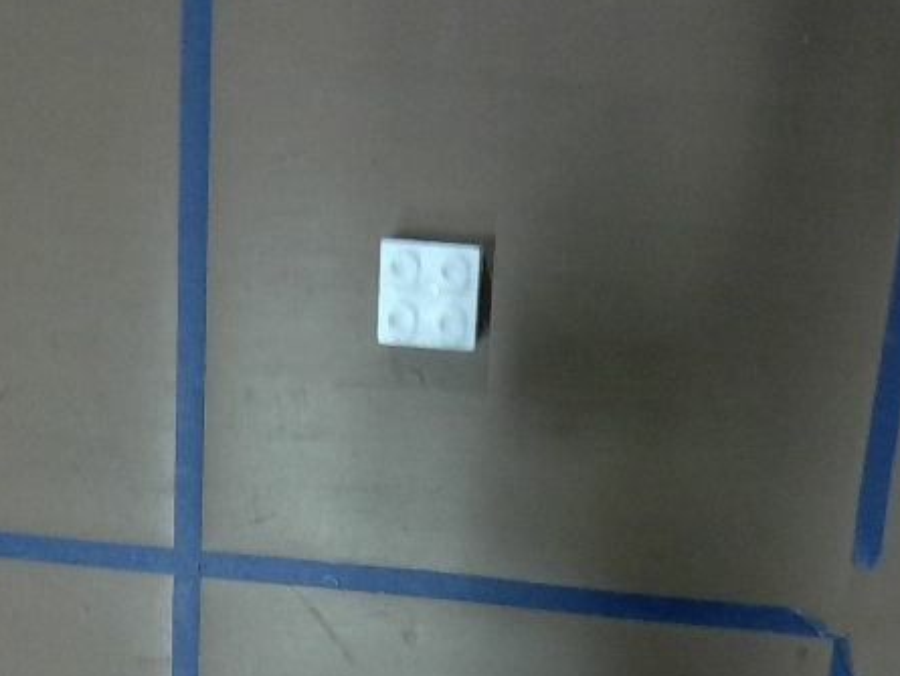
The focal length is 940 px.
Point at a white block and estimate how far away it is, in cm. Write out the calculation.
Location: (427, 308)
Edges: (425, 346), (432, 241)
Size in the image = sqrt((432 - 425)^2 + (346 - 241)^2) = 105 px
Real size ≈ 3.3 cm
Depth = focal length * real size / size in the image = 940 * 3.3 / 105 = 29.5 cm
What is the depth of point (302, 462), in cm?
33.5
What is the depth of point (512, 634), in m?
0.344
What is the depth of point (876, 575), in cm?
33.4
